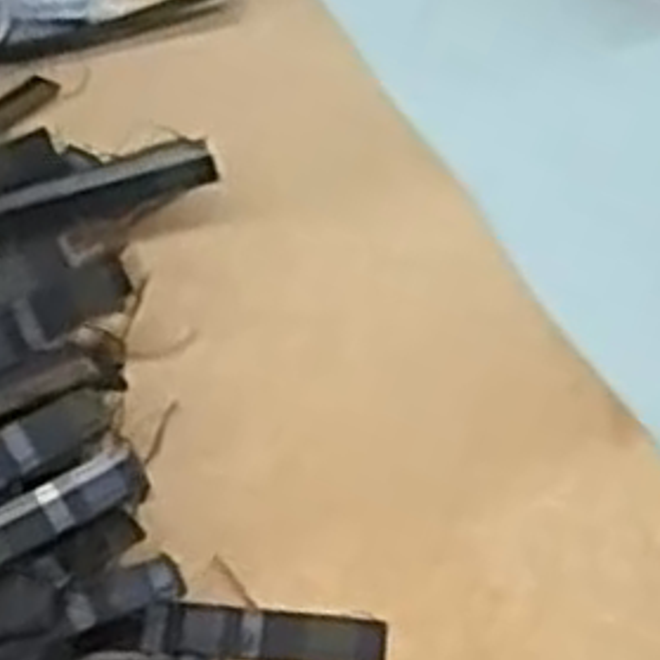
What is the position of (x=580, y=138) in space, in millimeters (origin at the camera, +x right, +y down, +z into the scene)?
(103, -79, 641)

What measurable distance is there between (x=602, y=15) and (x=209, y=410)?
11.41 inches

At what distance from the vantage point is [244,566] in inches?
18.51

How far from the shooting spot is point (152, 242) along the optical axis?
1.874ft

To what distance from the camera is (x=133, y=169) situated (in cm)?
54.7

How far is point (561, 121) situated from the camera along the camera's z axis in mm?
648

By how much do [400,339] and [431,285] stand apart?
28mm

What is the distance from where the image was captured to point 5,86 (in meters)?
0.625

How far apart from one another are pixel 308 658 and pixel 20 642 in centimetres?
8.0

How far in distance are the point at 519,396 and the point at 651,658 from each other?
10.2cm

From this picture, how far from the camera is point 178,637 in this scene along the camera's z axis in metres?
0.449

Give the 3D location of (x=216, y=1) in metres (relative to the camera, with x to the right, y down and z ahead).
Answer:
(-0.048, -0.139, 0.668)

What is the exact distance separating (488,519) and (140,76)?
10.01 inches

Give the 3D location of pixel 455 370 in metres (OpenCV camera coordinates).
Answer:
(0.042, 0.013, 0.526)

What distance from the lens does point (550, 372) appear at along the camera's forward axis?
1.715 ft

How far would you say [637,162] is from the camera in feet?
2.076

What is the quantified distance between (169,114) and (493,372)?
0.597 ft

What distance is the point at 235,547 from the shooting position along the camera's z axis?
1.560 feet
